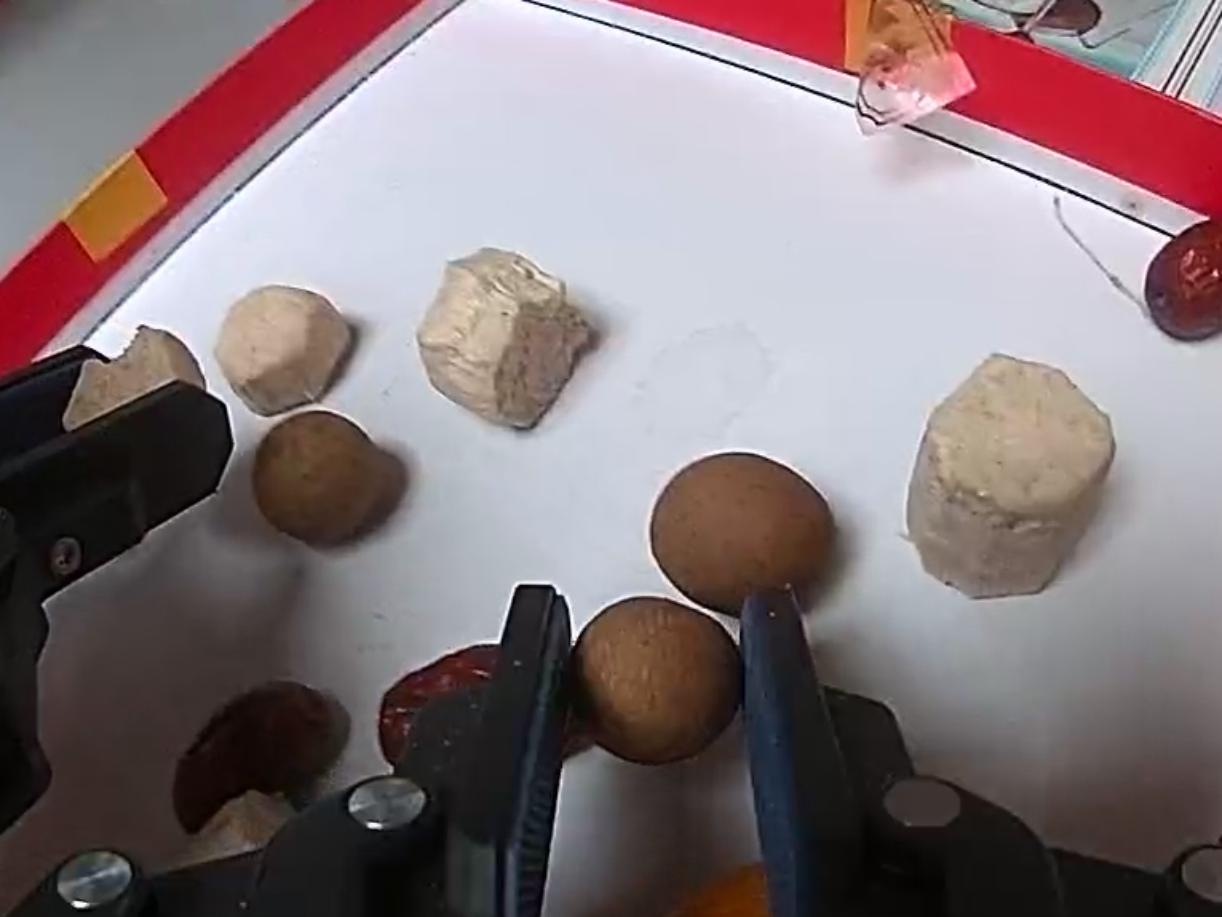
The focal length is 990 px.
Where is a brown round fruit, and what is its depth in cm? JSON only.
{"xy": [740, 523], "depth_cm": 13.2}
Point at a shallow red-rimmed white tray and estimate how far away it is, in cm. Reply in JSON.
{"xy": [633, 112], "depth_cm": 22.0}
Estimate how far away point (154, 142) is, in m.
0.213
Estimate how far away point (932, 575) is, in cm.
14.2
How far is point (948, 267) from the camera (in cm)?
17.7
